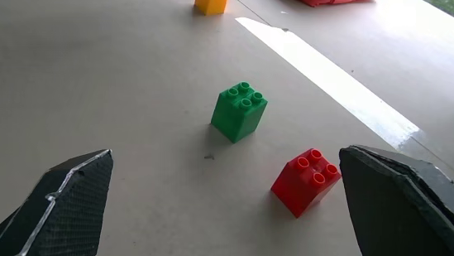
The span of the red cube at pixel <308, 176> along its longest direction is 2 inches.
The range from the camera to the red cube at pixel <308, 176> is 9 inches.
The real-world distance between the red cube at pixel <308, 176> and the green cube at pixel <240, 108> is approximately 3 inches.
